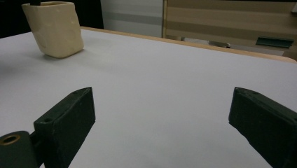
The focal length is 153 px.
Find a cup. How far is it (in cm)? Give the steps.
Pixel: (54, 29)
Edge pixels: (33, 33), (78, 22)
Apparent size = √((78 − 33)² + (33 − 22)²) = 46 px
Actual size ≈ 10.0 cm
Depth = focal length × actual size / apparent size = 153 × 10.0 / 46 = 33.3 cm
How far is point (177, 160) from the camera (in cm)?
14.7
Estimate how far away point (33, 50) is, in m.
0.400
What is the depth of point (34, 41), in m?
0.460
